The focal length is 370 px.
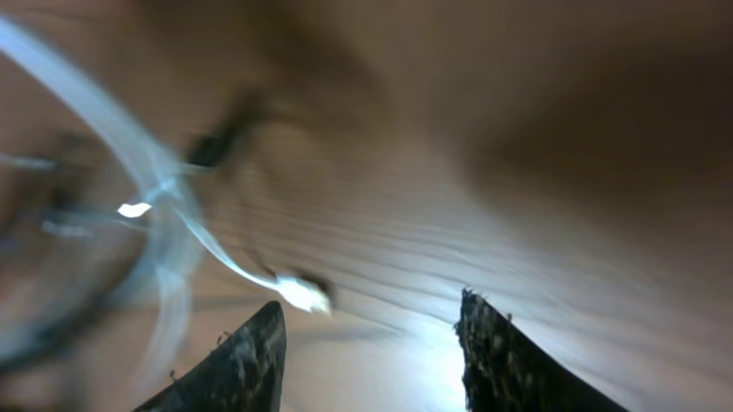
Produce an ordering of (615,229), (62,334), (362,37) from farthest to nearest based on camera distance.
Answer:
(62,334) → (362,37) → (615,229)

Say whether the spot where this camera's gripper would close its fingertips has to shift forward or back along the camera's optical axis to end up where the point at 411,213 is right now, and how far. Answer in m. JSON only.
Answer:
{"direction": "forward", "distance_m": 0.081}

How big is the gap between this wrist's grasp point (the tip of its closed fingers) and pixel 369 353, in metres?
0.103

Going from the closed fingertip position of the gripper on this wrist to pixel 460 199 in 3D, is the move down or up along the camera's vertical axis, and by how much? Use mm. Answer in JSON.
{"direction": "up", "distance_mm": 37}

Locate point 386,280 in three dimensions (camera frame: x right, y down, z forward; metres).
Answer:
(0.012, 0.038, 0.183)

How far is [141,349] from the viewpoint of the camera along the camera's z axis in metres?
0.290

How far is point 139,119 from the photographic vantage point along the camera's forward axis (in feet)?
0.914

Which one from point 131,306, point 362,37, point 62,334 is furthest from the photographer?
point 62,334

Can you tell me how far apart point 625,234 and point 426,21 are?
0.121 meters

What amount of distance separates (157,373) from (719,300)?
332mm

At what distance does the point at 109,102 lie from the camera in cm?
29.8

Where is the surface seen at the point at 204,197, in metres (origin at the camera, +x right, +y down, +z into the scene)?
(-0.105, -0.005, 0.246)

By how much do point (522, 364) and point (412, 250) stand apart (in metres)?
0.113

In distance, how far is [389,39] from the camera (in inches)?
7.00

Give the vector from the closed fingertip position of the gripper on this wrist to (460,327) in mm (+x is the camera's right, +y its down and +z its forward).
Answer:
(44, 21, 72)

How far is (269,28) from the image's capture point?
0.701 ft

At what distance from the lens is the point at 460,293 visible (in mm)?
166

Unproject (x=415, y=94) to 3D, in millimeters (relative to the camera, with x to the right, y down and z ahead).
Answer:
(24, -51, 173)

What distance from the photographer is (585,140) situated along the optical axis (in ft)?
0.461

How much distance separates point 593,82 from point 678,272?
2.92 inches

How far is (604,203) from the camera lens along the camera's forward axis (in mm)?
138

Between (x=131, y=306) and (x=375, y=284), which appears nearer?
(x=375, y=284)

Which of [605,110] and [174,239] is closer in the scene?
[605,110]

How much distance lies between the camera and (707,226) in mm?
124

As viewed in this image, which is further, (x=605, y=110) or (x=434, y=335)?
(x=434, y=335)

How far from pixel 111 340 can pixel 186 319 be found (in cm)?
10.7

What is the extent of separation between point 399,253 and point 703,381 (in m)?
0.119
